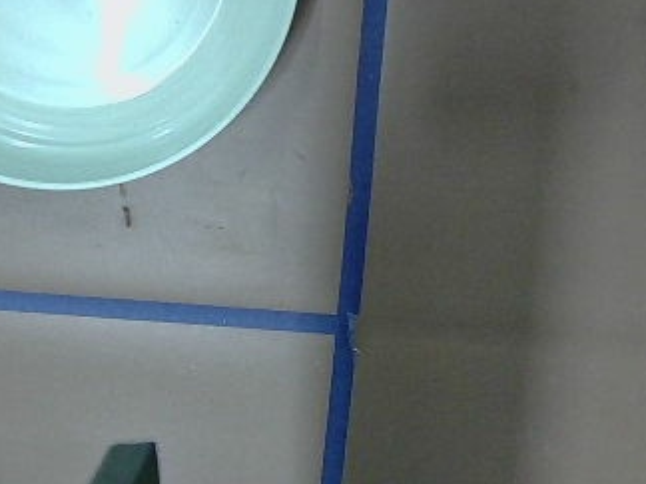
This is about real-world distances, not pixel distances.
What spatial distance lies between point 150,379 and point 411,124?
0.170 m

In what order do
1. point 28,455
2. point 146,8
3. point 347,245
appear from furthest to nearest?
1. point 28,455
2. point 347,245
3. point 146,8

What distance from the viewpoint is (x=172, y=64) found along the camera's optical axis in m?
0.384

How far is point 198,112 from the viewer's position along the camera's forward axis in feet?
1.254

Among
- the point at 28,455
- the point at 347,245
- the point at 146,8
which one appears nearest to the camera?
the point at 146,8

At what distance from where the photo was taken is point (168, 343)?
43.2 cm

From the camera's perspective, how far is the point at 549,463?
1.470ft

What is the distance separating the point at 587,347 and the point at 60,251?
24.3 cm

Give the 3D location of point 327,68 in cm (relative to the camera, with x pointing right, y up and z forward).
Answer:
(0.2, 7.4, 38.7)

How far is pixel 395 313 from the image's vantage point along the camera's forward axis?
42.4 cm

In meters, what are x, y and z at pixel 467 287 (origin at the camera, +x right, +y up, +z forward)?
(0.066, -0.021, 0.419)

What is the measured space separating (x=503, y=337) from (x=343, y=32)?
0.158 metres

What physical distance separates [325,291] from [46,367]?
0.442ft

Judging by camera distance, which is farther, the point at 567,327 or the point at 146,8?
the point at 567,327

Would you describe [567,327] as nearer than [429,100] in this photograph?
No

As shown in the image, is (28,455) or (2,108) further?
(28,455)

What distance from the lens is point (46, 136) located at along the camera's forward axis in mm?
390

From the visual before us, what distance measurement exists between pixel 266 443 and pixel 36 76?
19.9cm

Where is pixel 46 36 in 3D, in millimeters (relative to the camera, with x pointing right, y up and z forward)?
(-115, 86, 382)

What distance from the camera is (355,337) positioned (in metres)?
0.429

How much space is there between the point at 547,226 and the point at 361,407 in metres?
0.122

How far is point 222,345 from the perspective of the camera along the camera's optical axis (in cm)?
43.1

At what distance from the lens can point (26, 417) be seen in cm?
44.6
